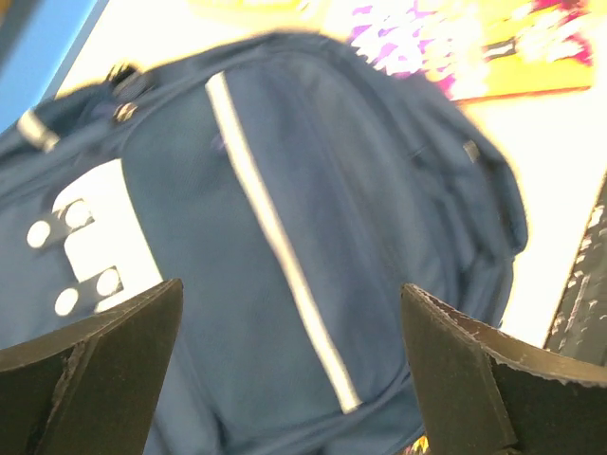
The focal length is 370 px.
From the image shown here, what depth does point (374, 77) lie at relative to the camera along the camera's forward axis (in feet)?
0.803

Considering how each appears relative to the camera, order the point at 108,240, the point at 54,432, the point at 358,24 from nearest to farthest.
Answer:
the point at 54,432 < the point at 108,240 < the point at 358,24

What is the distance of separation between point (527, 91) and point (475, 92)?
42mm

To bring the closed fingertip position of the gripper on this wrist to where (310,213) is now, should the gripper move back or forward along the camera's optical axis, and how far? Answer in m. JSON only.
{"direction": "forward", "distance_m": 0.071}

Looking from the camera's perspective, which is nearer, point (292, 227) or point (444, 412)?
point (444, 412)

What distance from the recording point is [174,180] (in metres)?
0.254

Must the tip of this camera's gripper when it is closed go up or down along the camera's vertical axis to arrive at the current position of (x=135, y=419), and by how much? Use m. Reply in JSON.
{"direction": "down", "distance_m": 0.031}

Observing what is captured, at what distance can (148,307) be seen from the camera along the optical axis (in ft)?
0.375

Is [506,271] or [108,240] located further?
[108,240]

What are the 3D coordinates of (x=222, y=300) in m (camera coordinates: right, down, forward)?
(-0.055, 0.044, 0.232)

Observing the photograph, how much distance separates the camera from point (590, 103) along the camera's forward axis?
1.009 ft

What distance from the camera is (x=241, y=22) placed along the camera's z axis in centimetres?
34.4

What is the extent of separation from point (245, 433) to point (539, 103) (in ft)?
1.130

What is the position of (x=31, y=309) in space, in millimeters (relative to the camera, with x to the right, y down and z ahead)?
(-211, 60, 277)

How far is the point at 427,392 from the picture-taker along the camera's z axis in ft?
0.374

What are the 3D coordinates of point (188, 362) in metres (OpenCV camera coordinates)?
(-0.077, 0.084, 0.234)

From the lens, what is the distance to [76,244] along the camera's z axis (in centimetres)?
28.1

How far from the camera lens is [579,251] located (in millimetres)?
295

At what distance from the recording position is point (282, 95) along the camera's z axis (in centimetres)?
23.9

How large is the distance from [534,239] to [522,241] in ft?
0.305

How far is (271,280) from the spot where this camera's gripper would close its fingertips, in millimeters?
78

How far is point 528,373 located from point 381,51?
0.312 metres

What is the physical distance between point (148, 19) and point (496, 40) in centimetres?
33.1

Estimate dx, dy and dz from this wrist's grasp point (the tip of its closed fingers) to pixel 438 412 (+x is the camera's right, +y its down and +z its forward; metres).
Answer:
(0.045, 0.027, -0.044)

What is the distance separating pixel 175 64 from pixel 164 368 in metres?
0.256

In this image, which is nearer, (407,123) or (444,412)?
(444,412)

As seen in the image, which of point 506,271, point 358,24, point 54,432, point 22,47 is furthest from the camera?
point 22,47
